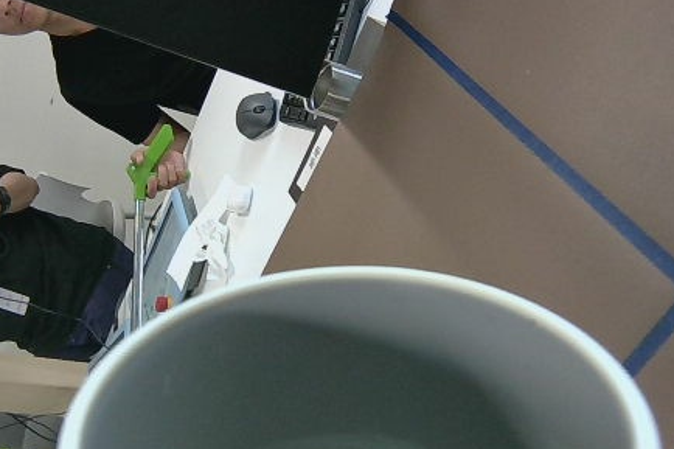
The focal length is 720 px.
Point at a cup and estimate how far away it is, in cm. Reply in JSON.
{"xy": [359, 428], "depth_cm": 15.1}
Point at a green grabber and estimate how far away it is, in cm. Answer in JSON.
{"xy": [138, 173], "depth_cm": 139.8}
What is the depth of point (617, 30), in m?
0.443
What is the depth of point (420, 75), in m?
0.618
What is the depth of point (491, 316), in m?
0.130
